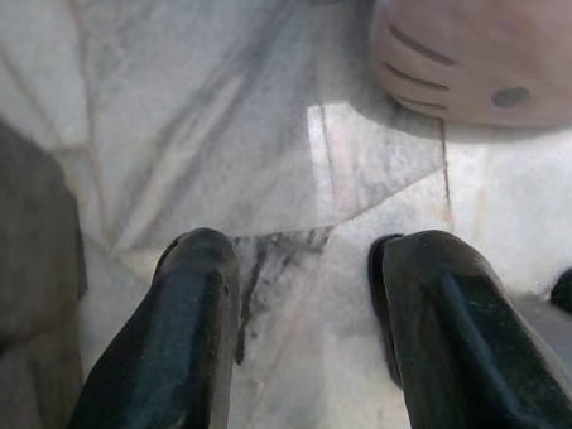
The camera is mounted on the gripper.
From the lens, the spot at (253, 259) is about 61 centimetres away.
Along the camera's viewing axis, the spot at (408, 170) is 62 centimetres out.
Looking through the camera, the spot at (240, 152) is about 63 centimetres away.
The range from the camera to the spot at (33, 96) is 64 centimetres.
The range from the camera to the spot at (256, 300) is 61 centimetres.
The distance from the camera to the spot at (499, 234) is 62 centimetres.
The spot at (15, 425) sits 37 centimetres from the camera.
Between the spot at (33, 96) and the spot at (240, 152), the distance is 27 centimetres.
